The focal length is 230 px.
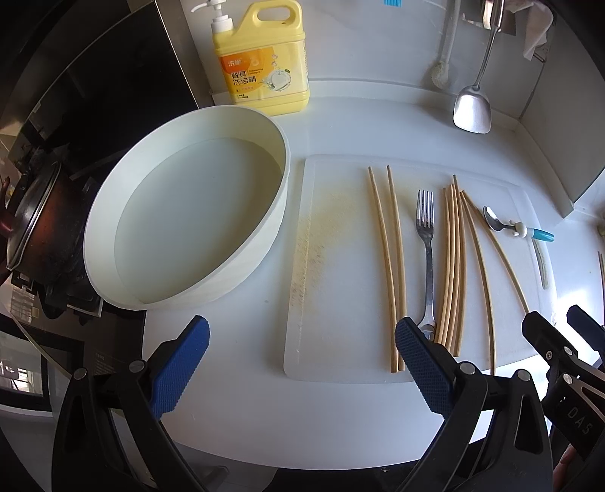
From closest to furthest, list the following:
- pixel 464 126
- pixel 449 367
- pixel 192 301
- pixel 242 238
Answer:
pixel 449 367 < pixel 192 301 < pixel 242 238 < pixel 464 126

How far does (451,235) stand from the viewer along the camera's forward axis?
0.226 metres

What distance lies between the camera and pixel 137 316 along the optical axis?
9.37 inches

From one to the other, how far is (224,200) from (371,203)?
0.176 metres

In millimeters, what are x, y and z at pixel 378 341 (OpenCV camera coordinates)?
(71, 82, 198)

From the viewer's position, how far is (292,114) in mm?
363

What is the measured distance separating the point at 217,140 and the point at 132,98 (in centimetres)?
23.0

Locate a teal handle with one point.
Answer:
(542, 235)

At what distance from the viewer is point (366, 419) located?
0.172m

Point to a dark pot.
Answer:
(33, 223)

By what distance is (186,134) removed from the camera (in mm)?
300

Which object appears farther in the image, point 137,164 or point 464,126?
point 464,126

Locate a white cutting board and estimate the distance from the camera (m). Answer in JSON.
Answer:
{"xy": [340, 284], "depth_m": 0.224}

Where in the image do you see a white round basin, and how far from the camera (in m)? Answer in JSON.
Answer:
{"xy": [181, 223], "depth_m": 0.257}

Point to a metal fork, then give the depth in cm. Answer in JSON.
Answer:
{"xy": [426, 249], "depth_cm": 22.6}

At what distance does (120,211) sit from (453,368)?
0.413m

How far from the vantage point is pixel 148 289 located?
22.5cm

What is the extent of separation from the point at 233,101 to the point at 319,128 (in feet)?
0.531

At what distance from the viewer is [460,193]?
25.0 centimetres

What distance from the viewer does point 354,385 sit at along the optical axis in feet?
0.615

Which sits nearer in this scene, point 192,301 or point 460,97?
point 192,301

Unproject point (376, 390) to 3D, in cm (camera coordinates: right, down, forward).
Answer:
(6.9, 12.8, 18.3)
